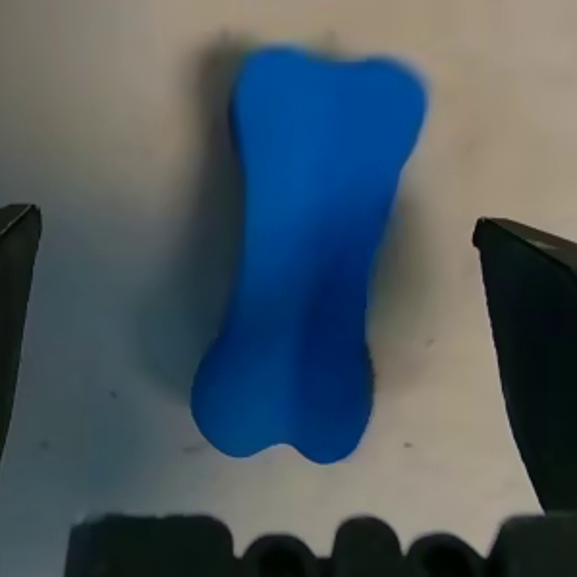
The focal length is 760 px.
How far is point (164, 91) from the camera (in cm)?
14.5
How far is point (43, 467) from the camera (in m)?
0.141
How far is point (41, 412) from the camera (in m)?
0.143
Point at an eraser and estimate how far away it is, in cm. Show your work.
Pixel: (307, 255)
Opposite edges: (281, 445), (335, 59)
Size in the image = √((335 − 281)² + (445 − 59)²) = 390 px
Actual size ≈ 6.7 cm
Depth = focal length × actual size ÷ size in the image = 760 × 6.7 ÷ 390 = 13.1 cm
